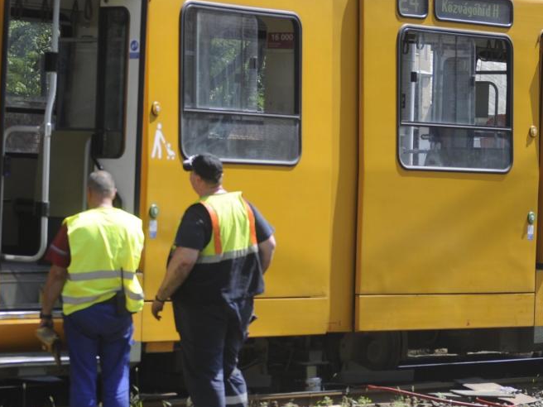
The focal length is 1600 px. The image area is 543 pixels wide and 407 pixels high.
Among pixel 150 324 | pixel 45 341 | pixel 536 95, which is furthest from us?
pixel 536 95

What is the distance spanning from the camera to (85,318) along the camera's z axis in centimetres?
909

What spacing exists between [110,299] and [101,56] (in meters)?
2.59

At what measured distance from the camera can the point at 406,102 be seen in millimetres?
12247

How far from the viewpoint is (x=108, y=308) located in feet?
29.9

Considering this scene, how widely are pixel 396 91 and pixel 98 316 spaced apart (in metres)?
3.90

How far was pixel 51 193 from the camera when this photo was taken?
1143 centimetres

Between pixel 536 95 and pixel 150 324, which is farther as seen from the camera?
pixel 536 95

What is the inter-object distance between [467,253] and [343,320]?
1261 mm

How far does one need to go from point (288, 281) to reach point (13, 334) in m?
2.13

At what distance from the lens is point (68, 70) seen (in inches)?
453

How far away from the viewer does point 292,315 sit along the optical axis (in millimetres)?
11631

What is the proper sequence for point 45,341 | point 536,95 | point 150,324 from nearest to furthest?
point 45,341
point 150,324
point 536,95

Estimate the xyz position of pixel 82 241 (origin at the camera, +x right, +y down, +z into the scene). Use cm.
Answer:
(-105, 21, 906)

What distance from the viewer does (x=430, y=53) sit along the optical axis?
12394 millimetres

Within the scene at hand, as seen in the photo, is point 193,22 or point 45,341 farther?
point 193,22

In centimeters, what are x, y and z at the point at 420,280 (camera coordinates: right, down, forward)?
(116, 59, 1237)

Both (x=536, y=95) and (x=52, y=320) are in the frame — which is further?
(x=536, y=95)

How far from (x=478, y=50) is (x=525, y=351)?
262 centimetres

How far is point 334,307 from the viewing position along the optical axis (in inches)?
472

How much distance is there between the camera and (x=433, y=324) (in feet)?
41.0

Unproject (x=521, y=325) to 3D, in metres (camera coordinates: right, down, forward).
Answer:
(2.06, 1.01, 13.10)

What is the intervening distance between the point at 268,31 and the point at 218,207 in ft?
8.50
